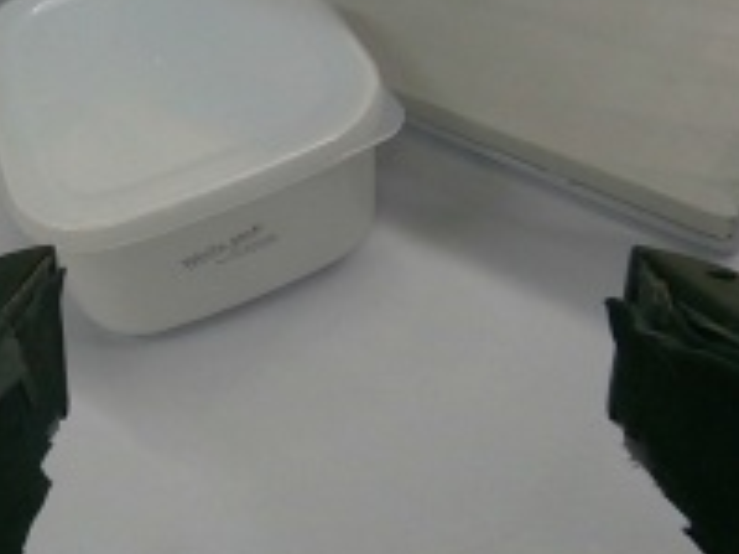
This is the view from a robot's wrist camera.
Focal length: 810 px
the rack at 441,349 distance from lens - Rack not found.
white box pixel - 180,120
